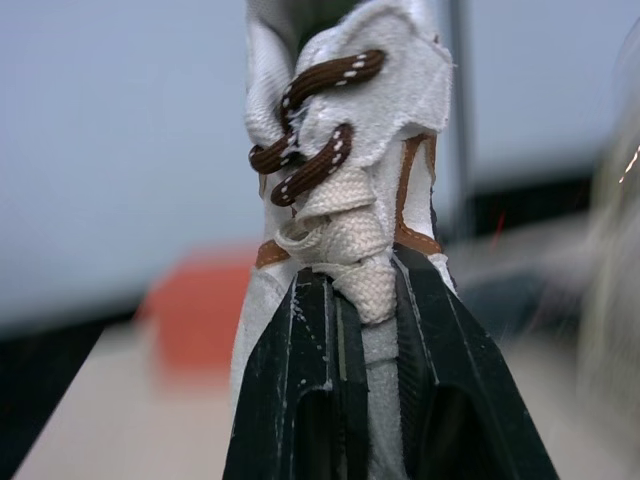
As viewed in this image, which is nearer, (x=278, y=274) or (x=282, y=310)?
(x=282, y=310)

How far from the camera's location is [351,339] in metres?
0.07

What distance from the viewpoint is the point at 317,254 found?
0.08 meters

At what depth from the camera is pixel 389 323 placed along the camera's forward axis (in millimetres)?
75

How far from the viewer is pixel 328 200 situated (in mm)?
76

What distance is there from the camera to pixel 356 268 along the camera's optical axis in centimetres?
7.4

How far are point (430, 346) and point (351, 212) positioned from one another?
0.095 feet

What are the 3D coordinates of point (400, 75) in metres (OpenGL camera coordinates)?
(0.016, 0.033, -0.080)

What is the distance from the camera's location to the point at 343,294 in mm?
75

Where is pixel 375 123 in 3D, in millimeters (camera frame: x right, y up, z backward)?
(10, 23, -79)

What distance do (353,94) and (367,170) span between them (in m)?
0.02

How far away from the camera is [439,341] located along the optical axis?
6.2 cm

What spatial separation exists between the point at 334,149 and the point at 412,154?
0.068ft

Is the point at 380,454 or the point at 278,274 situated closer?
the point at 380,454

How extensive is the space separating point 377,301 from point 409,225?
0.104 feet

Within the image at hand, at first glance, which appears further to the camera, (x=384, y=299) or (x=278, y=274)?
(x=278, y=274)

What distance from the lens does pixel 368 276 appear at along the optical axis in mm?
73

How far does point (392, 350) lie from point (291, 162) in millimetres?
44

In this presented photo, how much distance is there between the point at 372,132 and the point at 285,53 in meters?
0.03

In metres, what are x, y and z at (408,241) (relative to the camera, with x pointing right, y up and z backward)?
(0.020, -0.001, -0.095)

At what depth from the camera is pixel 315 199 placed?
77 mm
